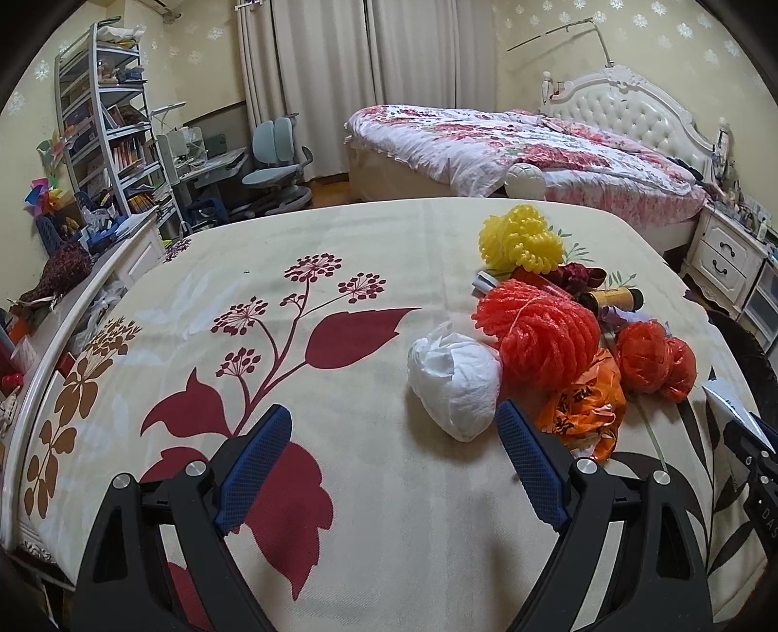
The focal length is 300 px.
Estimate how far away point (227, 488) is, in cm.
6.1
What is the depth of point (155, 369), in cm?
19.9
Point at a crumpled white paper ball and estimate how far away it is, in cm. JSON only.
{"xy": [455, 384], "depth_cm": 13.3}
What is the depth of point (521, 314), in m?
0.137
